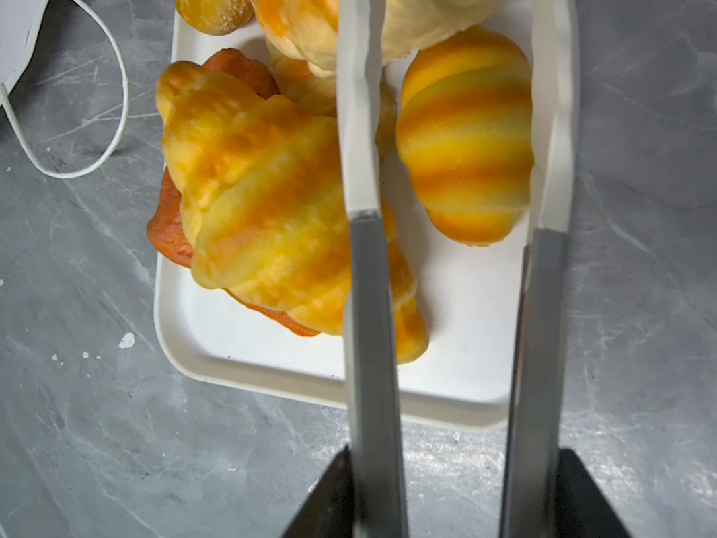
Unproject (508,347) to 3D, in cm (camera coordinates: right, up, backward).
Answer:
(7.2, -3.4, -20.5)

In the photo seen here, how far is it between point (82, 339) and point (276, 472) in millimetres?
159

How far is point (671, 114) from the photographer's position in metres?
0.166

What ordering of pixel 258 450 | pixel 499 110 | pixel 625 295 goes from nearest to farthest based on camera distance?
pixel 499 110 → pixel 625 295 → pixel 258 450

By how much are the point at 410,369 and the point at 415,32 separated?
0.147 m

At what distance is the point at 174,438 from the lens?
1.001 ft

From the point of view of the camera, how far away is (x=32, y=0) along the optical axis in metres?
0.340

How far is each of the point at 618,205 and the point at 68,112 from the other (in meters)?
0.351

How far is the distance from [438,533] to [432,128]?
7.20 inches

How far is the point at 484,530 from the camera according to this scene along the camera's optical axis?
0.218m

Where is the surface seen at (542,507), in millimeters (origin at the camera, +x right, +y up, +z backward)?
(34, -41, -80)

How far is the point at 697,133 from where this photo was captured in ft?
0.531

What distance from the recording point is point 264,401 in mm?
274

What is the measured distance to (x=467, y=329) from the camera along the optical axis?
213mm

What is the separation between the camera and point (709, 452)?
6.67 inches

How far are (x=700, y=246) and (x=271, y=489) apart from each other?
24.9 cm

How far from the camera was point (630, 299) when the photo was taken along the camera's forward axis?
0.180 metres

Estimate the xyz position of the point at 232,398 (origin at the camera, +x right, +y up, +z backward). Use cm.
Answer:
(-6.7, -6.8, -28.4)

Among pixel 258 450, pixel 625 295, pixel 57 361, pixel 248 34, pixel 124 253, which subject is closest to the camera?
pixel 625 295

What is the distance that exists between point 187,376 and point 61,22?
0.795 ft

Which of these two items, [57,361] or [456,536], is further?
[57,361]

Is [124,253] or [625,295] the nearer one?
[625,295]

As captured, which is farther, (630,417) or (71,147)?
(71,147)
